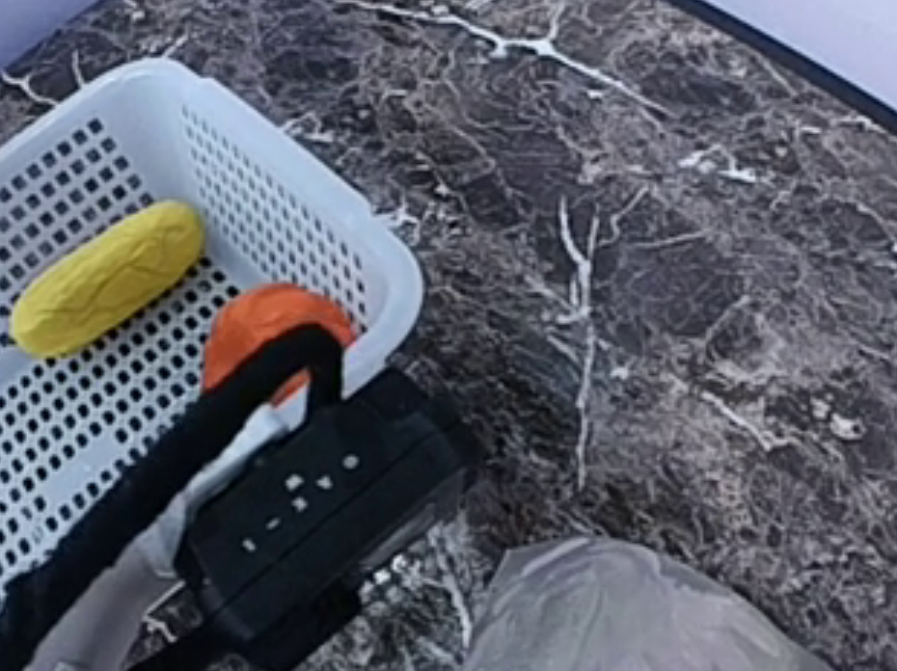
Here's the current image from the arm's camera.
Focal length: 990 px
**real length of the yellow fruit at pixel <120, 273>? Answer in centimetres. Tell me briefly.**
That's around 12.2cm.

**I'm curious how wide the yellow fruit at pixel <120, 273> is. Answer in centimetres. Tell me briefly.**
Something like 4.6cm.

**Distance of the yellow fruit at pixel <120, 273> from the lens? Answer in centimetres. Tell me briefly.**
Somewhere near 51.6cm.

